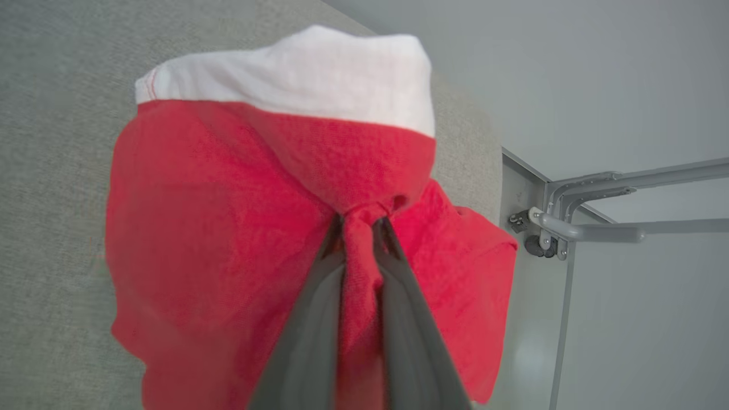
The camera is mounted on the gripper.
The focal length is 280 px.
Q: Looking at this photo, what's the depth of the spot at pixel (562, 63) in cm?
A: 49.4 cm
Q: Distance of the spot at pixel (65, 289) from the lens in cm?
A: 13.9 cm
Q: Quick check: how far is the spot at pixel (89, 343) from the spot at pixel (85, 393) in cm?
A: 2.7 cm
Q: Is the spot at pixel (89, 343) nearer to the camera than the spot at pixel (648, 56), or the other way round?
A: the spot at pixel (89, 343)
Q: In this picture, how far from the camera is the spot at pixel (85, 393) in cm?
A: 13.8 cm
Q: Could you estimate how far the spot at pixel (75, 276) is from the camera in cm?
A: 14.2 cm
